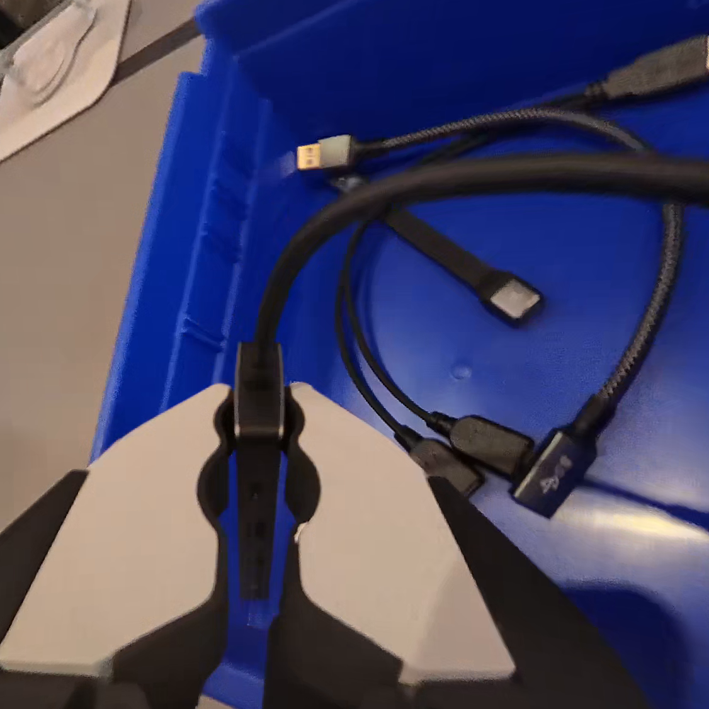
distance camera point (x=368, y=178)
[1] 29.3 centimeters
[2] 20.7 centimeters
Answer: 1
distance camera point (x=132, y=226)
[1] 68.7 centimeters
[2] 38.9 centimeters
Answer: 2
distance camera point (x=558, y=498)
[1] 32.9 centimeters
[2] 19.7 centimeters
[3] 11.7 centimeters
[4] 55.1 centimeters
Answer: 2
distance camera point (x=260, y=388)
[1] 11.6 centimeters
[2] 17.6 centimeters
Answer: 1
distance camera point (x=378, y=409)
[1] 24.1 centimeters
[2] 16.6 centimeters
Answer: 1
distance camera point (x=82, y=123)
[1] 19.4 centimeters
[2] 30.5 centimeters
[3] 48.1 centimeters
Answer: 3
